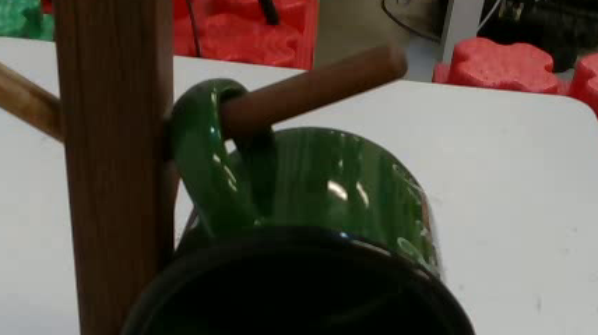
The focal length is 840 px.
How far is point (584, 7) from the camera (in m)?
2.12
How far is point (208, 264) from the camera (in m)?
0.20
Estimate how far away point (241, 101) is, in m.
0.20
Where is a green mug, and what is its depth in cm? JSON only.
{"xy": [301, 303], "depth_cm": 28.8}
